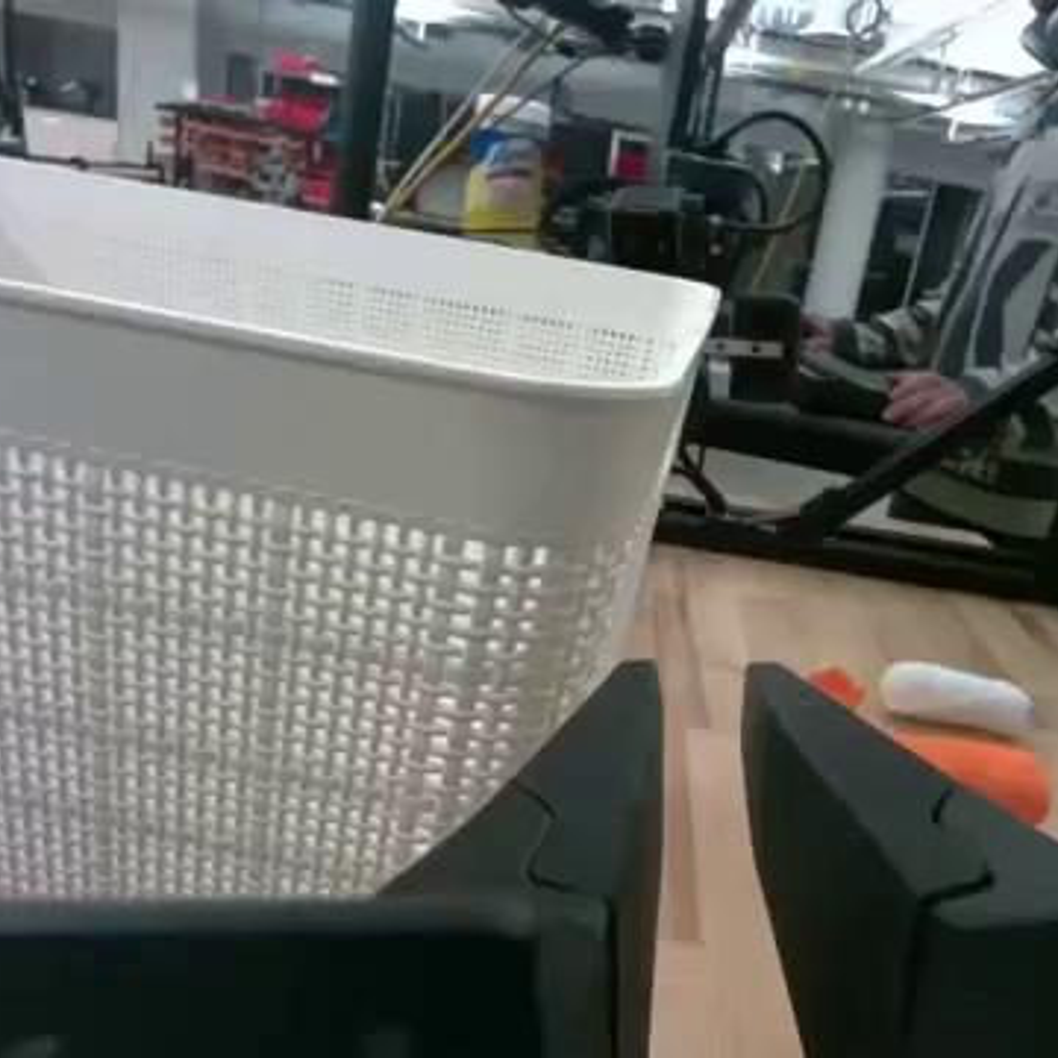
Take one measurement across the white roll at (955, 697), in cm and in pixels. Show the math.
Real span ~ 10.2 cm
Edges: (883, 684), (1033, 711)
Span in pixels = sqrt((1033 - 883)**2 + (711 - 684)**2) = 152 px
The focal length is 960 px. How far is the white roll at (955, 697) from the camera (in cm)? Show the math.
Depth = focal length * real span / span in pixels = 960 * 10.2 / 152 = 64.4 cm
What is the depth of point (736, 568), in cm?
84.4
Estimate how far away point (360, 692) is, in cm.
16.5
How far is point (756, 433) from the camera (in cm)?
112.7
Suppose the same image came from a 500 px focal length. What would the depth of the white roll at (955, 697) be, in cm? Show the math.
Depth = focal length * real span / span in pixels = 500 * 10.2 / 152 = 33.6 cm
